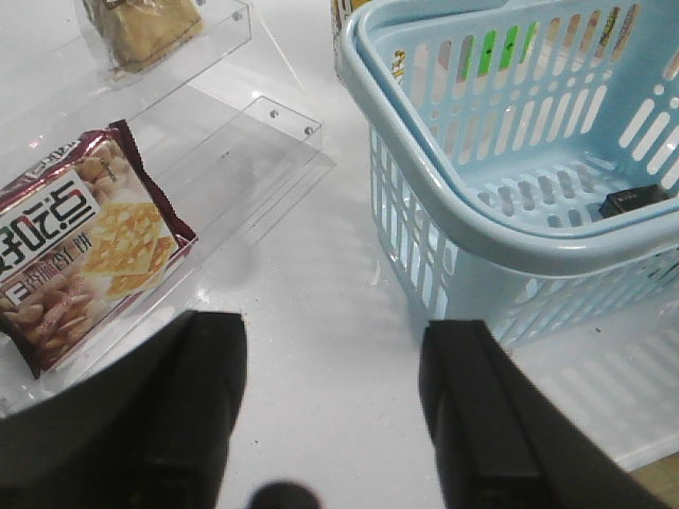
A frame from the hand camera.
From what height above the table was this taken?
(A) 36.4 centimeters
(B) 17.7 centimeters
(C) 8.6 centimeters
(A)
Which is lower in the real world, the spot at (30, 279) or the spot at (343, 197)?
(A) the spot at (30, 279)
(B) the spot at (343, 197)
(B)
